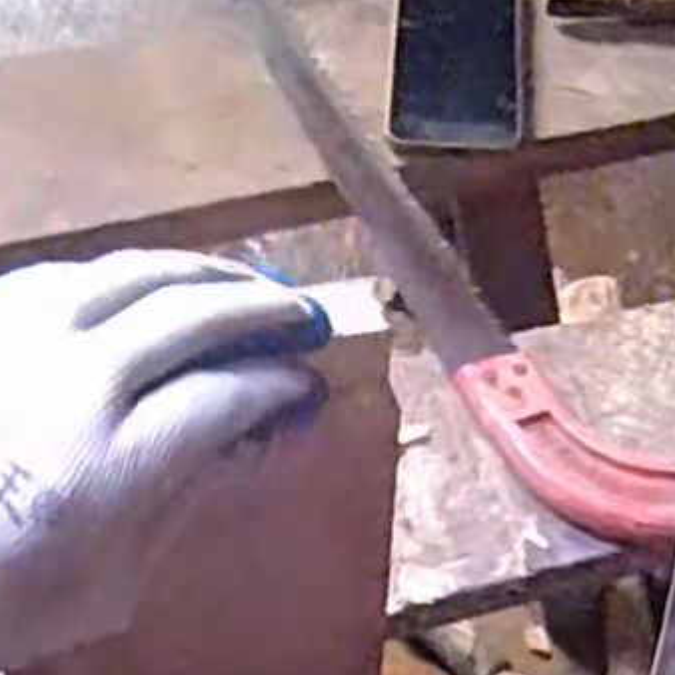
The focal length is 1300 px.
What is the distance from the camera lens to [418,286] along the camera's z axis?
0.65m

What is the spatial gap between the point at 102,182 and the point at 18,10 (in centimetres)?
97.8

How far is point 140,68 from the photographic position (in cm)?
75.4

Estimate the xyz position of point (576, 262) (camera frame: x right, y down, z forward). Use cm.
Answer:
(24.1, -7.5, 129.7)

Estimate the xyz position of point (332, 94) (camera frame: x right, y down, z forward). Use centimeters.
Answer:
(-0.2, -13.8, 74.7)

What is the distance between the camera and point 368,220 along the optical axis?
2.217 feet

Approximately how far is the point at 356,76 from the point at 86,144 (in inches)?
6.18

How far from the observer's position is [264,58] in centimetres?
76.8

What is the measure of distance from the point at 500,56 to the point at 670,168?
737mm

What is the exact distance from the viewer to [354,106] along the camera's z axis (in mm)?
740

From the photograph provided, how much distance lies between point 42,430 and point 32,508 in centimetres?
1.9

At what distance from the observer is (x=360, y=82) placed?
75.1 cm

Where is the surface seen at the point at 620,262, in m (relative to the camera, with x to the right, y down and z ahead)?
(0.289, -0.076, 1.310)

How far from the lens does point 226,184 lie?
723mm

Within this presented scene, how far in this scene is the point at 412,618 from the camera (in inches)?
21.39

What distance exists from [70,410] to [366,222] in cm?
37.8

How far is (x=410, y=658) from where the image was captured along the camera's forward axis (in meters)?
1.03
